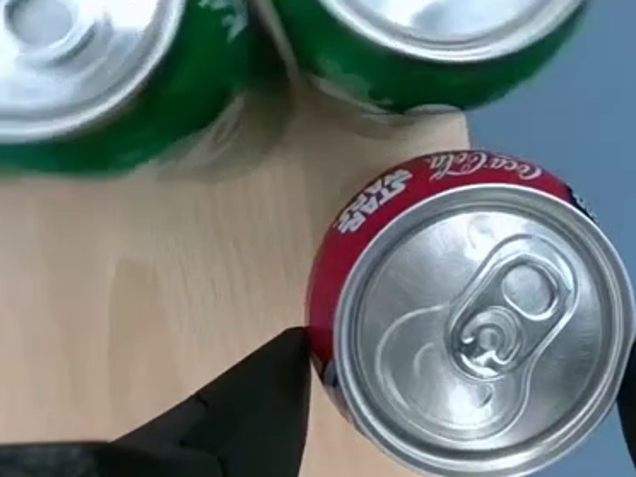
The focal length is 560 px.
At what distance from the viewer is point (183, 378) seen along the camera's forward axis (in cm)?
22.1

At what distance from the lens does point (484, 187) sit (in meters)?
0.093

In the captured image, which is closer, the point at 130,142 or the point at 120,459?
the point at 120,459

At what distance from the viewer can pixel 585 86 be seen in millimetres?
238

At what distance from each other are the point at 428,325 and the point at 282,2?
6.3cm

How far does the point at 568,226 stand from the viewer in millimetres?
90

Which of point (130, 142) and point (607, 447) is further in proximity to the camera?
point (607, 447)

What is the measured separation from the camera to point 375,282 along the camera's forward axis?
0.094 m

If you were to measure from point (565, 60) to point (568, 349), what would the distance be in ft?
0.621

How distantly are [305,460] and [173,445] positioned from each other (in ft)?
0.562

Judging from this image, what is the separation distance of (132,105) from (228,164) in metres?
0.114

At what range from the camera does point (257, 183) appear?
212 mm

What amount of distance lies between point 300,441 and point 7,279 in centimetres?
16.5

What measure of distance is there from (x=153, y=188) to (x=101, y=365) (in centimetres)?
6.9

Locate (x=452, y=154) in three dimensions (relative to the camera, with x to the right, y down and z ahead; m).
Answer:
(0.025, -0.016, 0.102)

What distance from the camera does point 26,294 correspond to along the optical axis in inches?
8.68

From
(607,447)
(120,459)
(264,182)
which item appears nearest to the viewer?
(120,459)

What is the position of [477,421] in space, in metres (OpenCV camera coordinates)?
(0.028, 0.032, 0.093)

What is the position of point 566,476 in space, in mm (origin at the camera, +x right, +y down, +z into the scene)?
(125, 121, 257)

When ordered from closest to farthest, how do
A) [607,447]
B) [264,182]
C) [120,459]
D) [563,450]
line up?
[120,459]
[563,450]
[264,182]
[607,447]

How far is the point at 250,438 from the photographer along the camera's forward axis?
77mm

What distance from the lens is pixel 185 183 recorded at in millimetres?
213
